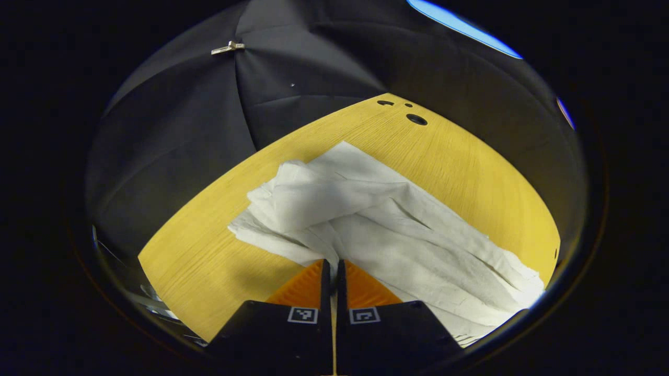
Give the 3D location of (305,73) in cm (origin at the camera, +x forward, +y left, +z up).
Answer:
(39.2, 8.9, 41.5)

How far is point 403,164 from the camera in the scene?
208mm

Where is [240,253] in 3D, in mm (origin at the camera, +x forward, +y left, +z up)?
(128, 87, -66)

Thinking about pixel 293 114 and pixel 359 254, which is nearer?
pixel 359 254

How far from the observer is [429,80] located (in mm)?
294

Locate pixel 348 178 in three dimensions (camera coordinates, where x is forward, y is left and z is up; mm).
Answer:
(184, -16, 17)

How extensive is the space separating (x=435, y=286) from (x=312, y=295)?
0.365ft

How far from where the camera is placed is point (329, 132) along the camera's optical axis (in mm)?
247

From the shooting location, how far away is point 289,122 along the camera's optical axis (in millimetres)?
516

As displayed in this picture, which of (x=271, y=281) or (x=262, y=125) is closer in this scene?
(x=271, y=281)

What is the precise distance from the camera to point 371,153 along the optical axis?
0.712ft

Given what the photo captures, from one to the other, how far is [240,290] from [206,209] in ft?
0.37

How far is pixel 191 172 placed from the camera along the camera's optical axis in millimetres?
405

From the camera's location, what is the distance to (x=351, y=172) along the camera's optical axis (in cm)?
19.0

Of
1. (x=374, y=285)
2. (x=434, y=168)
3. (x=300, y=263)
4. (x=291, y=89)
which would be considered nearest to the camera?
(x=374, y=285)

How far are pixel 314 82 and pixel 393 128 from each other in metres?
0.35

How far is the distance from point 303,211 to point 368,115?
258 mm

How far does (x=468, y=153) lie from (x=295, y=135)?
0.33 m

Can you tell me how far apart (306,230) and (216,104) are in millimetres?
521

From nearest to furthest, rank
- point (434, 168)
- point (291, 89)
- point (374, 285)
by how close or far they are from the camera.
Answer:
1. point (374, 285)
2. point (434, 168)
3. point (291, 89)

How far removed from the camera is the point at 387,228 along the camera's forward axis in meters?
0.15

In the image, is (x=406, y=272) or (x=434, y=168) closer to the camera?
(x=406, y=272)

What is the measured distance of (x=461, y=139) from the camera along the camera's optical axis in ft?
0.92
